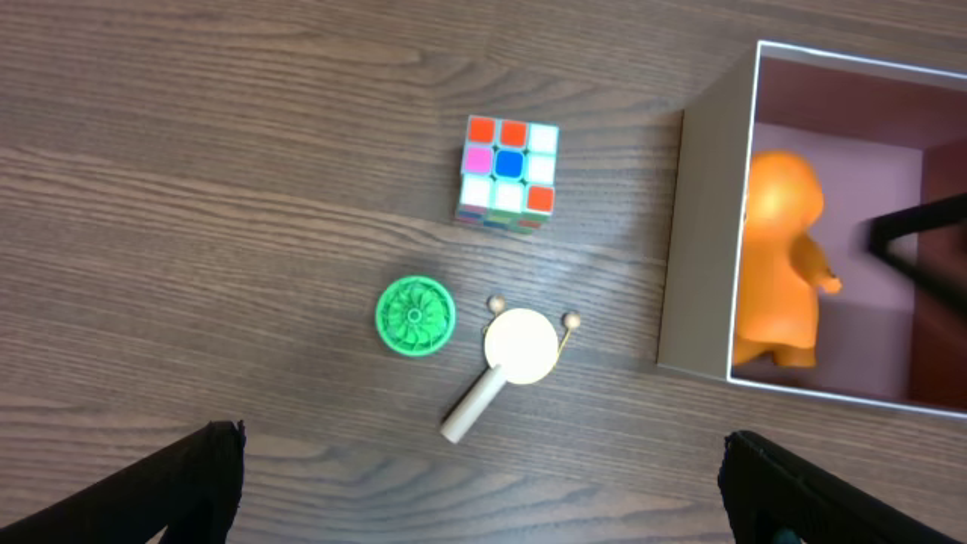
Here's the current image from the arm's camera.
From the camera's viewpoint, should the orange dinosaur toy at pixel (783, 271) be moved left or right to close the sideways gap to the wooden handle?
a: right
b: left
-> b: left
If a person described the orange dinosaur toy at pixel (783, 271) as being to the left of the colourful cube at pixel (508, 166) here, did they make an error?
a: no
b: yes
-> b: yes
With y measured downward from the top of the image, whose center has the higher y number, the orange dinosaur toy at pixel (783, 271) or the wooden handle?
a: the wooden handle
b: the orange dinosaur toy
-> a: the wooden handle
